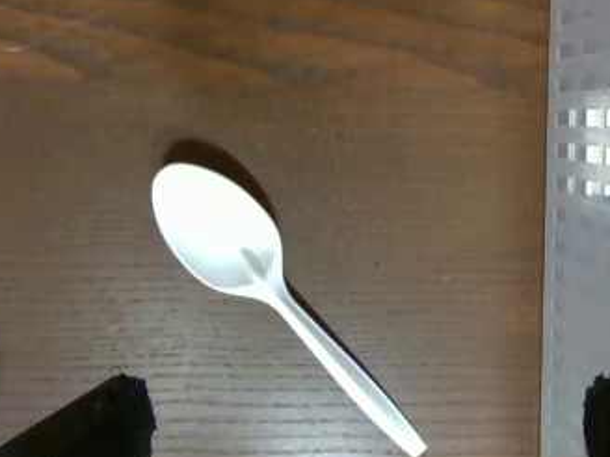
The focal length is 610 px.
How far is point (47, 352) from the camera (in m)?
0.242
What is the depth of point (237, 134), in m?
0.245
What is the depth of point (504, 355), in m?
0.278
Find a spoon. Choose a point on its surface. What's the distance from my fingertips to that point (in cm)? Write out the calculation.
Where the fingertips would meet: at (355, 410), depth ≈ 9.5 cm
Spoon: at (218, 229), depth ≈ 23.9 cm
Ahead = object depth − fingertip depth = 23.9 − 9.5 = 14.4 cm
Right of the fingertips ≈ -5.6 cm
Down from the fingertips ≈ -2.1 cm
Straight-line distance = √(ahead² + right² + down²) = √(14.4² + (-5.6)² + (-2.1)²) = 15.6 cm
